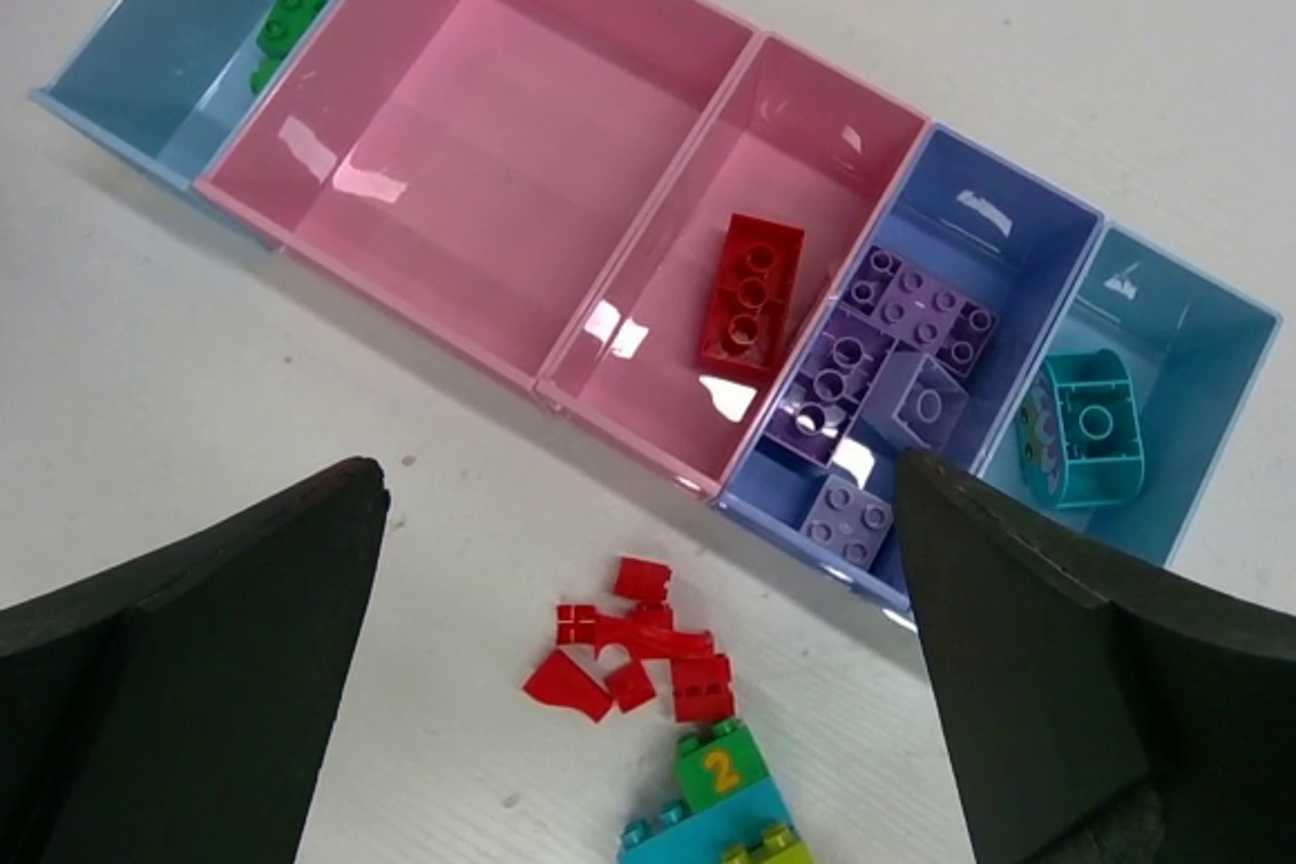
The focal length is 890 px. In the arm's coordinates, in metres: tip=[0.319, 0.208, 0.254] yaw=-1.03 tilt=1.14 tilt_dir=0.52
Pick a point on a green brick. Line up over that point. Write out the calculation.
Green brick: at (720, 760)
Going straight down, the gripper lands at: (640, 550)
Error right in the image ≈ 0.030 m
Error up in the image ≈ -0.079 m
Image right, in the arm's axes = (cos(yaw), sin(yaw)) = (cos(-1.03), sin(-1.03)) = (0.515, -0.857)
Image up, in the arm's axes = (-sin(yaw), cos(yaw)) = (0.857, 0.515)
Move = error right × image right + error up × image up = 0.030 × (0.515, -0.857) + (-0.079) × (0.857, 0.515) = (-0.052, -0.066) m
New position = tip + move = (0.319, 0.208) + (-0.052, -0.066) = (0.267, 0.142) m
Length of the move = √((-0.052)² + (-0.066)²) = 0.084 m
Lined up before the move (within 0.02 m)? 0.084 ≥ 0.02, so no
